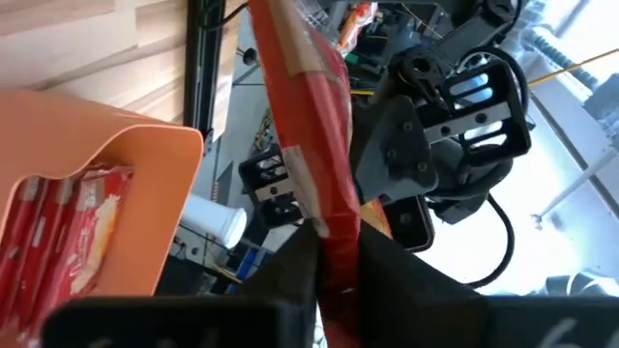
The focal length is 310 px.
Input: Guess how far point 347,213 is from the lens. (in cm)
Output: 9 cm
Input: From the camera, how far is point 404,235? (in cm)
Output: 23 cm
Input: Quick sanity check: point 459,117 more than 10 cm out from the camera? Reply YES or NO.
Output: YES
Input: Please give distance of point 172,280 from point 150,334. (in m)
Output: 2.43 m
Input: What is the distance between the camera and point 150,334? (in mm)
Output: 35 mm
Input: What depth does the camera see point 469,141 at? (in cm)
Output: 20 cm
